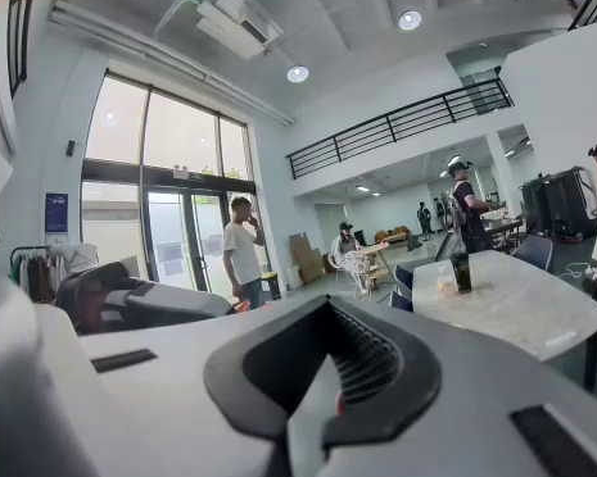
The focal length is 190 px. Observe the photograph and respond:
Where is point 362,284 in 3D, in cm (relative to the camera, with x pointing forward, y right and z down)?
(320.4, 106.9, 80.3)

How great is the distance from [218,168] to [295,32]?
133.21 inches

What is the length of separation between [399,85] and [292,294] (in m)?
5.417

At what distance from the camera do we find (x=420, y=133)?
3.273 metres

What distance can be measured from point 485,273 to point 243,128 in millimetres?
5303

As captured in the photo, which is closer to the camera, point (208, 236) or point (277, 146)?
point (208, 236)

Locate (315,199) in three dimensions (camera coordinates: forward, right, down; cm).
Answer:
(586.7, 49.7, -119.7)

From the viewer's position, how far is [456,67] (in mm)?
2542

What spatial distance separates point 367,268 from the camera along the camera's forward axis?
2.595 meters

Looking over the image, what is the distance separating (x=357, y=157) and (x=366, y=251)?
2674 millimetres

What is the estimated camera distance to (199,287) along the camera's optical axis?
3268 millimetres

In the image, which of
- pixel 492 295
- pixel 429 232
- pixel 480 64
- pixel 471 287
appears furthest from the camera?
pixel 429 232

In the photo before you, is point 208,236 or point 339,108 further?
point 339,108

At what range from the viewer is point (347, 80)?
3.784m

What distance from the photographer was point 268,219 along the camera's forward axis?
14.245ft

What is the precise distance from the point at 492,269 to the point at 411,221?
5.751 metres

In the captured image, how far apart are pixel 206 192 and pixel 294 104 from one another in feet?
11.986

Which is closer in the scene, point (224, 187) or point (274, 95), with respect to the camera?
point (224, 187)

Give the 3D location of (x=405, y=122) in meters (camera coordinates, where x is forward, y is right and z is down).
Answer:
(3.421, 2.349, -2.581)

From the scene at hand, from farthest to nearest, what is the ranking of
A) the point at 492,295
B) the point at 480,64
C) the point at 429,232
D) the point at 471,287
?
1. the point at 429,232
2. the point at 480,64
3. the point at 471,287
4. the point at 492,295

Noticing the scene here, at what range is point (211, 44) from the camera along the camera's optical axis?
8.736 ft

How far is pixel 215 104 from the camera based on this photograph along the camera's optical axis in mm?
3550

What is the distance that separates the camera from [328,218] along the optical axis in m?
6.152
